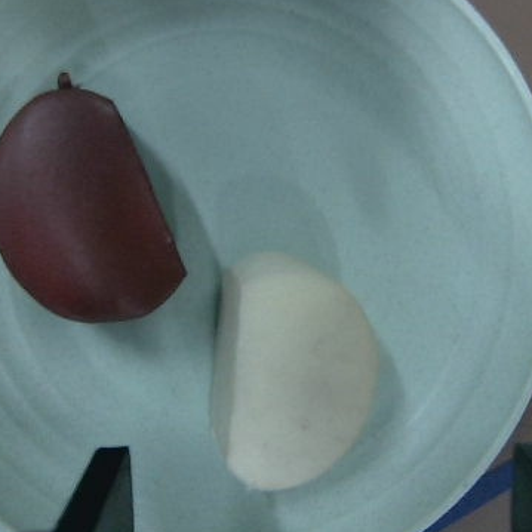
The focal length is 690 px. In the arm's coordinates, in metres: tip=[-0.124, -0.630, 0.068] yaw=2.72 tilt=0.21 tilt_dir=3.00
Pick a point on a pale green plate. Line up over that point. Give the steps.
Pale green plate: pixel (380, 86)
Going straight down, the gripper lands at: (293, 430)
Error right in the image ≈ 0.037 m
Error up in the image ≈ 0.096 m
Image right, in the arm's axes = (cos(yaw), sin(yaw)) = (cos(2.72), sin(2.72)) = (-0.912, 0.409)
Image up, in the arm's axes = (-sin(yaw), cos(yaw)) = (-0.409, -0.912)
Move = error right × image right + error up × image up = 0.037 × (-0.912, 0.409) + 0.096 × (-0.409, -0.912) = (-0.073, -0.072) m
Target = tip + move = (-0.124, -0.630) + (-0.073, -0.072) = (-0.197, -0.702) m
Distance to move = √((-0.073)² + (-0.072)²) = 0.103 m
Lined up already (within 0.02 m)? 0.103 ≥ 0.02, so no
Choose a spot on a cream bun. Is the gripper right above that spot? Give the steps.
Cream bun: pixel (292, 374)
Going straight down, the gripper lands at: (293, 430)
Error right in the image ≈ 0.000 m
Error up in the image ≈ 0.015 m
Image right, in the arm's axes = (cos(yaw), sin(yaw)) = (cos(2.72), sin(2.72)) = (-0.912, 0.409)
Image up, in the arm's axes = (-sin(yaw), cos(yaw)) = (-0.409, -0.912)
Move = error right × image right + error up × image up = 0.000 × (-0.912, 0.409) + 0.015 × (-0.409, -0.912) = (-0.006, -0.014) m
Target = tip + move = (-0.124, -0.630) + (-0.006, -0.014) = (-0.130, -0.644) m
Distance to move = √((-0.006)² + (-0.014)²) = 0.015 m
Lined up (within 0.02 m)? 0.015 < 0.02, so yes
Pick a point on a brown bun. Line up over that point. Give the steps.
Brown bun: pixel (76, 218)
Going straight down, the gripper lands at: (293, 430)
Error right in the image ≈ -0.055 m
Error up in the image ≈ 0.057 m
Image right, in the arm's axes = (cos(yaw), sin(yaw)) = (cos(2.72), sin(2.72)) = (-0.912, 0.409)
Image up, in the arm's axes = (-sin(yaw), cos(yaw)) = (-0.409, -0.912)
Move = error right × image right + error up × image up = -0.055 × (-0.912, 0.409) + 0.057 × (-0.409, -0.912) = (0.027, -0.074) m
Target = tip + move = (-0.124, -0.630) + (0.027, -0.074) = (-0.097, -0.704) m
Distance to move = √(0.027² + (-0.074)²) = 0.079 m
Lined up already (within 0.02 m)? 0.079 ≥ 0.02, so no
